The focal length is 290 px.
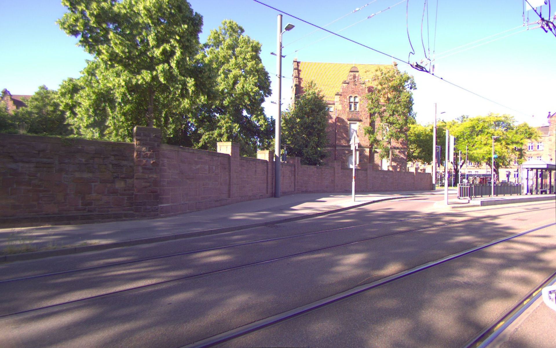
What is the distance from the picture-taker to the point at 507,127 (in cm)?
4988

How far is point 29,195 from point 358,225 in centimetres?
922

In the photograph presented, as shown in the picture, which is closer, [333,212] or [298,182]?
[333,212]

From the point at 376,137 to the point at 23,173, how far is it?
128ft

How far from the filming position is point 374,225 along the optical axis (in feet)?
29.8

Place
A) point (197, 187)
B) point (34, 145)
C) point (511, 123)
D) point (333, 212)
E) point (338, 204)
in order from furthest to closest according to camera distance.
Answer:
point (511, 123)
point (338, 204)
point (333, 212)
point (197, 187)
point (34, 145)

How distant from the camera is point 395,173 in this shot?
102 ft

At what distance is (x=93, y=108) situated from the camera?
14643 mm

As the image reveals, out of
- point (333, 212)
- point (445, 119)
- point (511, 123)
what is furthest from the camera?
point (445, 119)

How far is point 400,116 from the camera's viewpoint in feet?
120

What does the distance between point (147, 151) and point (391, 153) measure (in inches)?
1462

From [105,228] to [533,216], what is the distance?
50.7 ft

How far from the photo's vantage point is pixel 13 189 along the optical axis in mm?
7274

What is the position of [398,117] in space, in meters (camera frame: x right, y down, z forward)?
(18.38, -8.75, 44.43)

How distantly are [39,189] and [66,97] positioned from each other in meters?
10.7

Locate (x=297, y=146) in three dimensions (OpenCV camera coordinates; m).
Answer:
(1.57, -2.58, 26.16)

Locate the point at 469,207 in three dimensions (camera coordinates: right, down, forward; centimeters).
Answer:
(996, 157, 1502)

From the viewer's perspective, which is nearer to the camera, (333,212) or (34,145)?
(34,145)

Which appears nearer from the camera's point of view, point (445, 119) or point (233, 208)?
point (233, 208)

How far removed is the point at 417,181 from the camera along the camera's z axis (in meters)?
34.7

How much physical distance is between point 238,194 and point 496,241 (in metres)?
10.0

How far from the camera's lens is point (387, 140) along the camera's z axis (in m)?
39.1

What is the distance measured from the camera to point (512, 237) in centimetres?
744
